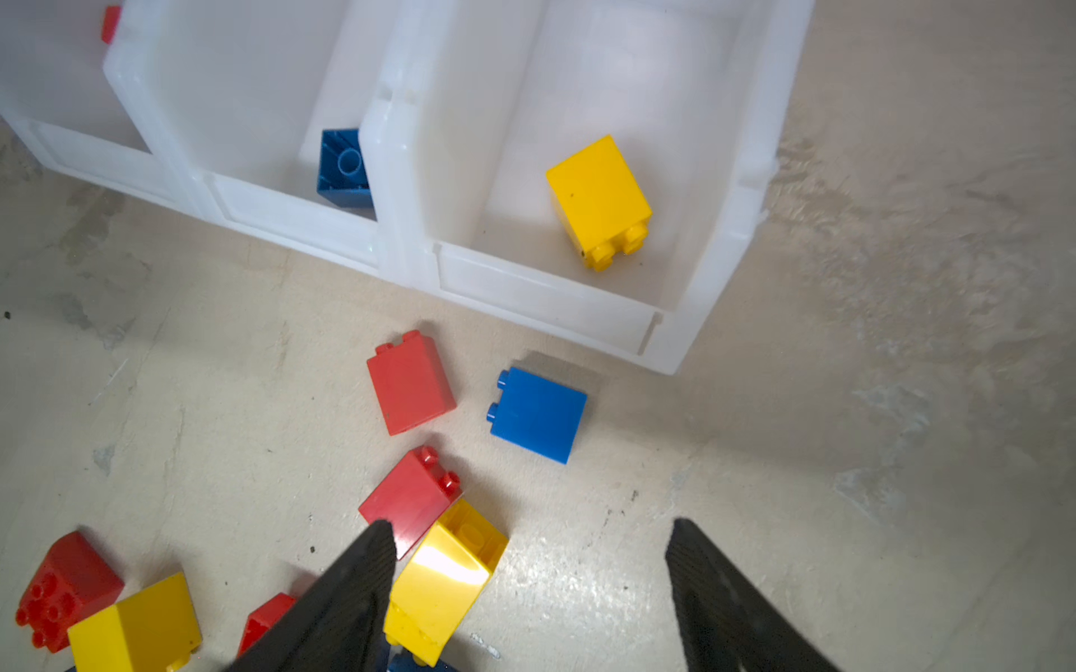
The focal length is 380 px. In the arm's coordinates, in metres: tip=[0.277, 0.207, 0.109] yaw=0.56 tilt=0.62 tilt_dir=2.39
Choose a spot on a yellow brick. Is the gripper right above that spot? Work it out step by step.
Yellow brick: pixel (599, 201)
Spot straight below the gripper: (562, 467)
Offset right in the picture ≈ 0.021 m
Offset up in the picture ≈ 0.110 m
Picture right, in the arm's axes = (cos(yaw), sin(yaw)) = (cos(0.56), sin(0.56)) = (0.847, 0.531)
Picture up, in the arm's axes = (-sin(yaw), cos(yaw)) = (-0.531, 0.847)
Move = offset right * picture right + offset up * picture up = 0.021 * (0.847, 0.531) + 0.110 * (-0.531, 0.847) = (-0.041, 0.104) m
New position = tip + move = (0.277, 0.207) + (-0.041, 0.104) = (0.236, 0.311) m
Length of the move = sqrt((-0.041)^2 + 0.104^2) = 0.112 m
Lined up (within 0.02 m)? 0.112 >= 0.02, so no
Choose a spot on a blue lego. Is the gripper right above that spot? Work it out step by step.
Blue lego: pixel (536, 416)
Spot straight below the gripper: (562, 467)
Offset right in the picture ≈ -0.011 m
Offset up in the picture ≈ 0.024 m
Picture right, in the arm's axes = (cos(yaw), sin(yaw)) = (cos(0.56), sin(0.56)) = (0.847, 0.531)
Picture up, in the arm's axes = (-sin(yaw), cos(yaw)) = (-0.531, 0.847)
Move = offset right * picture right + offset up * picture up = -0.011 * (0.847, 0.531) + 0.024 * (-0.531, 0.847) = (-0.022, 0.014) m
New position = tip + move = (0.277, 0.207) + (-0.022, 0.014) = (0.255, 0.221) m
Length of the move = sqrt((-0.022)^2 + 0.014^2) = 0.026 m
Lined up (within 0.02 m)? 0.026 >= 0.02, so no
